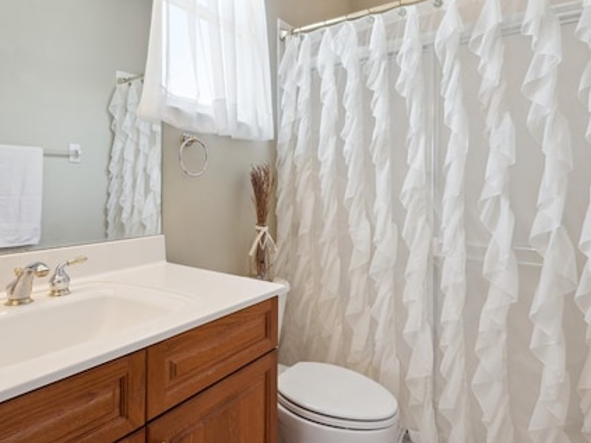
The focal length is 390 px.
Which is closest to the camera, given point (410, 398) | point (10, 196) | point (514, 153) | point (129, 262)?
point (10, 196)

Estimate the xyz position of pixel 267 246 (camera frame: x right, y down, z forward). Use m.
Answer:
(-0.13, 0.11, 1.76)

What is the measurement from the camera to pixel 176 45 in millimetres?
1273

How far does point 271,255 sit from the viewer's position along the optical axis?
183cm

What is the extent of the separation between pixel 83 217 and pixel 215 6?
897 mm

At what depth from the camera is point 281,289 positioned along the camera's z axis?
3.80ft

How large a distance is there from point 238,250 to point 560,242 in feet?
3.95

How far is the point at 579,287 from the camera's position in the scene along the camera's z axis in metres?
1.41

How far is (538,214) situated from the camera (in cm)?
146

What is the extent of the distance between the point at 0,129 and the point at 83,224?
344 millimetres

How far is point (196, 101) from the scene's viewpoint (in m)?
1.33

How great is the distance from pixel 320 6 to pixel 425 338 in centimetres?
191

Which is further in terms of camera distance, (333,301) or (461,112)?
(333,301)

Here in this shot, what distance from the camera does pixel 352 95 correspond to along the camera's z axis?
1.74m

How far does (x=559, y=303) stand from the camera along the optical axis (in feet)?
4.74

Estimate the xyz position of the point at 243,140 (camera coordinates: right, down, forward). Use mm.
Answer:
(-241, -368, 1743)

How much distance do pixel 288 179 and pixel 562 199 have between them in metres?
1.07

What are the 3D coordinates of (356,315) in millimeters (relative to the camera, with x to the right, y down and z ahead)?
(268, 422, 1830)

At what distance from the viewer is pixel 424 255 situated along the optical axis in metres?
1.65

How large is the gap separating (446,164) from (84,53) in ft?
4.48

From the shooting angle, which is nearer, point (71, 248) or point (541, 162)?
point (71, 248)

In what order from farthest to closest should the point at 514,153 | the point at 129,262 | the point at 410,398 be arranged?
the point at 410,398
the point at 514,153
the point at 129,262
